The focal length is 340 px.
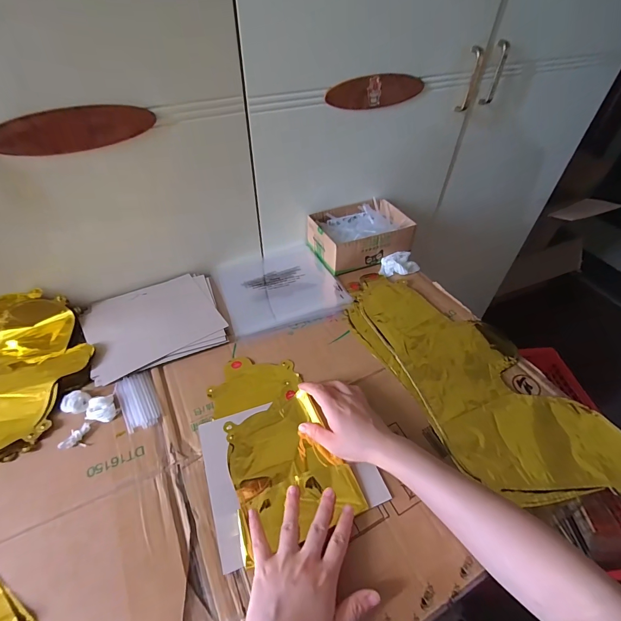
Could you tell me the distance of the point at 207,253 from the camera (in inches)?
28.54

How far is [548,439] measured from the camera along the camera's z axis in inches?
17.51

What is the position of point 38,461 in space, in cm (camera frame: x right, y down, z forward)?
(-33.1, 18.3, 41.4)

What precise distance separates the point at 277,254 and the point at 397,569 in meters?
0.57

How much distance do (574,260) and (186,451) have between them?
6.549 feet

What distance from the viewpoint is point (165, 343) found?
52.6cm

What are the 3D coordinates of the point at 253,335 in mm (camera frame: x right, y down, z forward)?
(-93, 41, 556)

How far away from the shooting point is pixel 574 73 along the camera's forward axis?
932 millimetres

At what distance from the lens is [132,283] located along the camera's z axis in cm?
65.2

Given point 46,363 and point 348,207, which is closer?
point 46,363

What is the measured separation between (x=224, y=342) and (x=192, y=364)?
0.188ft

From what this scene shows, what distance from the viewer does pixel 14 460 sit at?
414 millimetres

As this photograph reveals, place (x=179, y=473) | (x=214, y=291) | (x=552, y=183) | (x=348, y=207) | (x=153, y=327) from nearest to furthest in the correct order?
(x=179, y=473), (x=153, y=327), (x=214, y=291), (x=348, y=207), (x=552, y=183)

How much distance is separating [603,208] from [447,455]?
1188 mm

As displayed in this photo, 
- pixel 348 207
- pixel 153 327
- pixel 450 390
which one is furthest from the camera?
pixel 348 207

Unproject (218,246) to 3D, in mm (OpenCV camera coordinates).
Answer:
(-198, -138, 730)

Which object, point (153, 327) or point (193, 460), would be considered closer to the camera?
point (193, 460)

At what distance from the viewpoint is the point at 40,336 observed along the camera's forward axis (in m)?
0.55

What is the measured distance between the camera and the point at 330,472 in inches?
16.04

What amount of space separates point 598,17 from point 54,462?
1.42 meters

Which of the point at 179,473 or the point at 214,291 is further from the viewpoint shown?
the point at 214,291

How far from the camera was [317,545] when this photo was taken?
1.118 ft

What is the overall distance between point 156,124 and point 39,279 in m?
0.31
